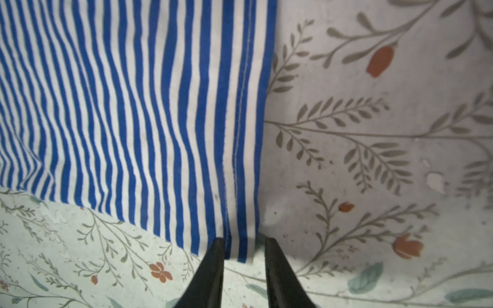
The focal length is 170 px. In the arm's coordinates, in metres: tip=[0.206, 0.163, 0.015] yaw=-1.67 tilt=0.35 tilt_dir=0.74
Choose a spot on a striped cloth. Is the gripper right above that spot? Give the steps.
Striped cloth: pixel (134, 84)
Spot straight below the gripper: (247, 242)
Error right in the picture ≈ -0.067 m
Error up in the picture ≈ 0.083 m
Picture right, in the arm's axes = (cos(yaw), sin(yaw)) = (cos(-1.67), sin(-1.67)) = (-0.099, -0.995)
Picture up, in the arm's axes = (-sin(yaw), cos(yaw)) = (0.995, -0.099)
Move = error right * picture right + error up * picture up = -0.067 * (-0.099, -0.995) + 0.083 * (0.995, -0.099) = (0.089, 0.058) m
Target = tip + move = (0.206, 0.163) + (0.089, 0.058) = (0.295, 0.221) m
Distance to move = sqrt(0.089^2 + 0.058^2) = 0.106 m
Lined up (within 0.02 m)? 0.106 >= 0.02, so no
